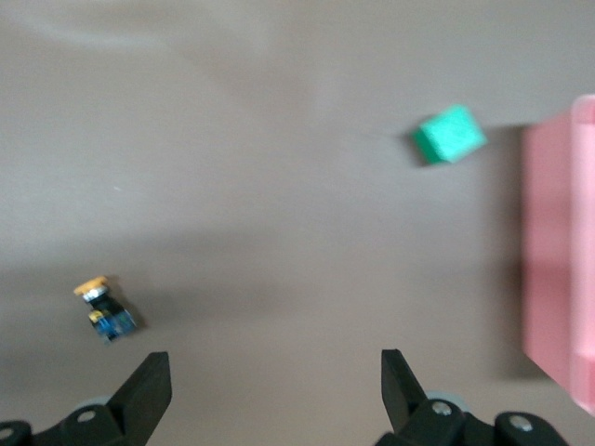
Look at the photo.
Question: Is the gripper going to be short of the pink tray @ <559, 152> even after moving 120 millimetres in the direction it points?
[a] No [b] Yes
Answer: [b]

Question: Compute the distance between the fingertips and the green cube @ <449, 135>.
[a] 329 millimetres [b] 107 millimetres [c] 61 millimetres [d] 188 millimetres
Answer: [a]

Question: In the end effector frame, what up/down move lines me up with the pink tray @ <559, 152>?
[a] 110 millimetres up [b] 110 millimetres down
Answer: [a]

